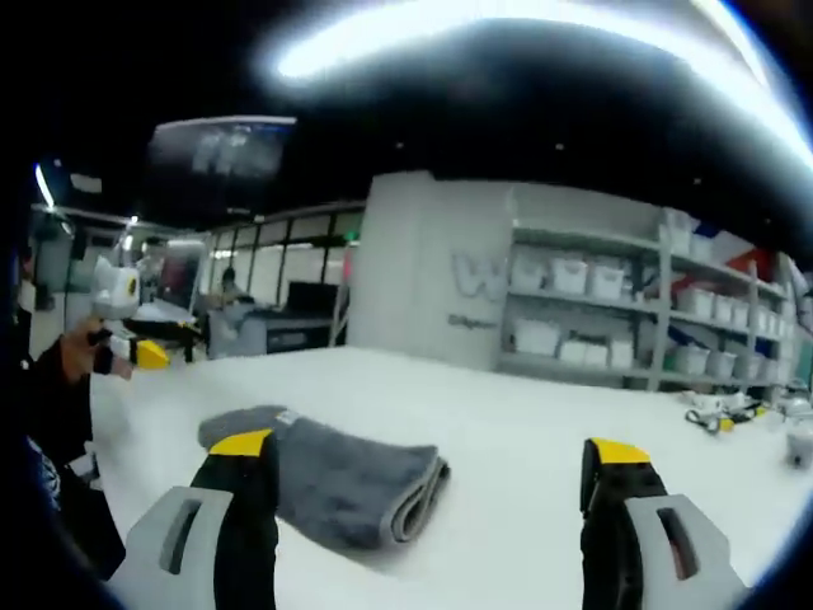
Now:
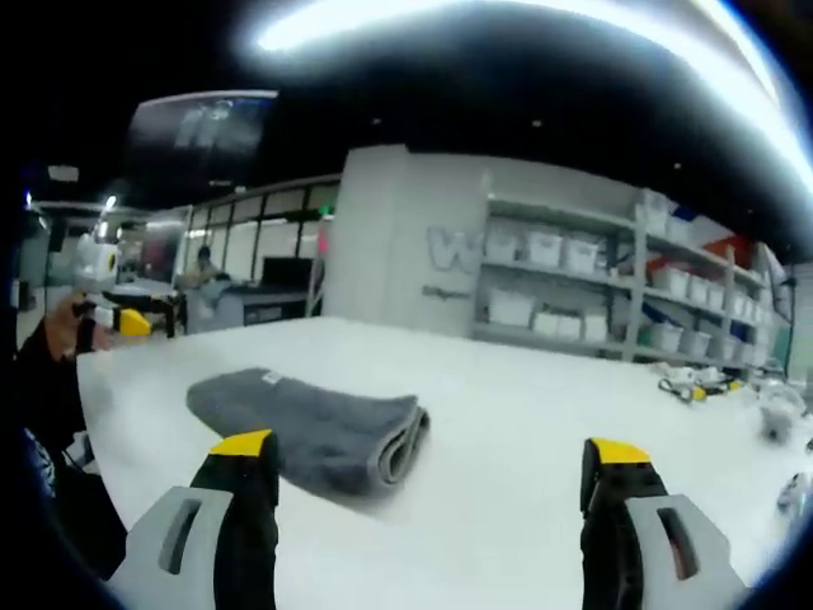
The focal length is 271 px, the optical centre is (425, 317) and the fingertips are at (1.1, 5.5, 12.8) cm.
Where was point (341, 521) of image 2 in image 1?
[351, 576]
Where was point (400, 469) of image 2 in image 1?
[414, 528]
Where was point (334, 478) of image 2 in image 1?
[346, 535]
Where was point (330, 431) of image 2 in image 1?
[345, 481]
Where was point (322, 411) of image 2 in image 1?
[337, 458]
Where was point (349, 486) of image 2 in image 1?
[362, 543]
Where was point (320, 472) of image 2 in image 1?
[332, 527]
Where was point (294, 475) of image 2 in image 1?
[304, 527]
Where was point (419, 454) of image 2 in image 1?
[437, 507]
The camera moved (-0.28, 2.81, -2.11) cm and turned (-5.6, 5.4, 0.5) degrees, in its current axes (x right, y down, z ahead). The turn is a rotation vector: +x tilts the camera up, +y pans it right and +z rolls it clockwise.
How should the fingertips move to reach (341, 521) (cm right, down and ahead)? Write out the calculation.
Same point in image 1: (351, 576)
Lens distortion: too large to triangulate
Estimated depth ≈ 17.6 cm
Right of the camera ≈ -7.3 cm
Down from the camera ≈ 17.7 cm
From the fingertips = (right, down, depth) - fingertips = (-7.3, 17.7, 17.6) - (1.1, 5.5, 12.8) = (-8.4, 12.2, 4.8) cm
Between the fingers? no
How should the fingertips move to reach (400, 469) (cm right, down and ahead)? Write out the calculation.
Same point in image 1: (414, 528)
Lens distortion: too large to triangulate
Estimated depth ≈ 24.8 cm
Right of the camera ≈ -2.6 cm
Down from the camera ≈ 15.8 cm
From the fingertips = (right, down, depth) - fingertips = (-2.6, 15.8, 24.8) - (1.1, 5.5, 12.8) = (-3.7, 10.3, 12.0) cm
Between the fingers? no
